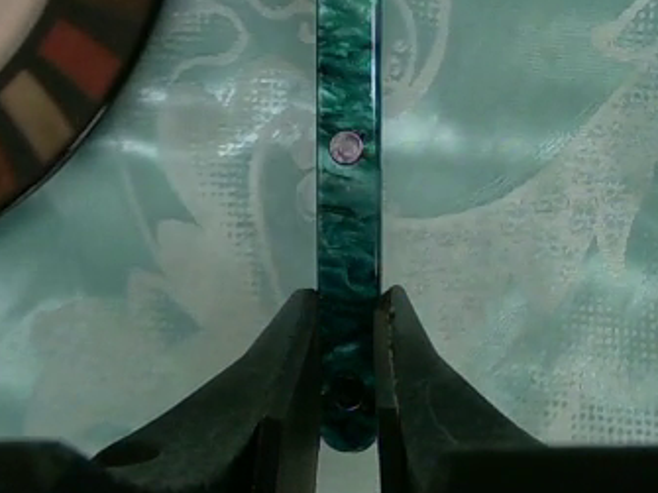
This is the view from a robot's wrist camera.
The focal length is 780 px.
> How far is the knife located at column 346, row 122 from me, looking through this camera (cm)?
The camera is 14.3cm from the knife located at column 346, row 122.
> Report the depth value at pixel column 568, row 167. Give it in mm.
195mm.
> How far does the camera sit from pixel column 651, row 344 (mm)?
Around 197mm.
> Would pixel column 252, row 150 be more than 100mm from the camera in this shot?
Yes
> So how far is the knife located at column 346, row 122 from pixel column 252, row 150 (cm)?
approx 6.8cm
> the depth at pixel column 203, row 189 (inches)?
Its depth is about 8.3in.
